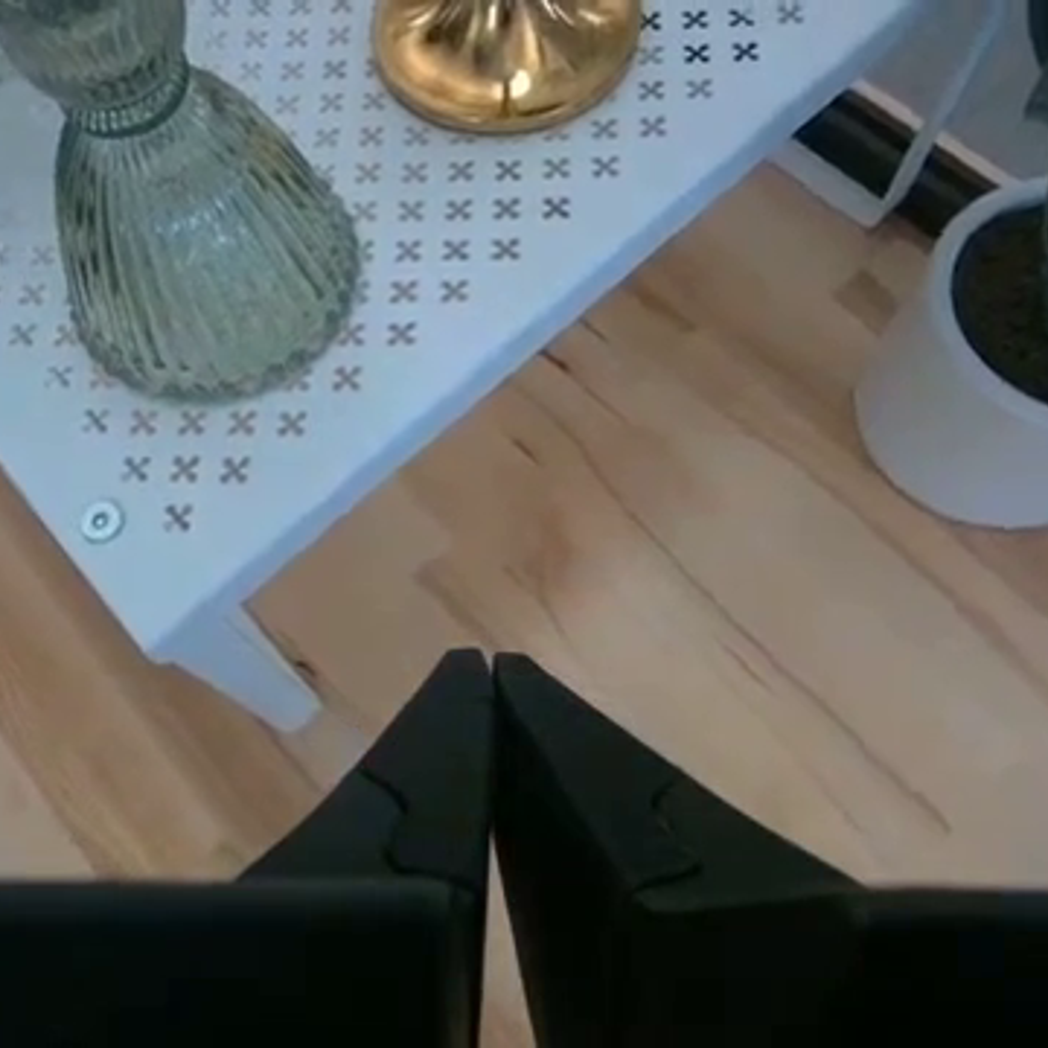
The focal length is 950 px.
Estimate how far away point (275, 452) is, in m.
0.206
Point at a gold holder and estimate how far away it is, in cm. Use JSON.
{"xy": [499, 68], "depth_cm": 22.3}
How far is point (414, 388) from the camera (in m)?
0.207
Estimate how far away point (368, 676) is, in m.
0.346
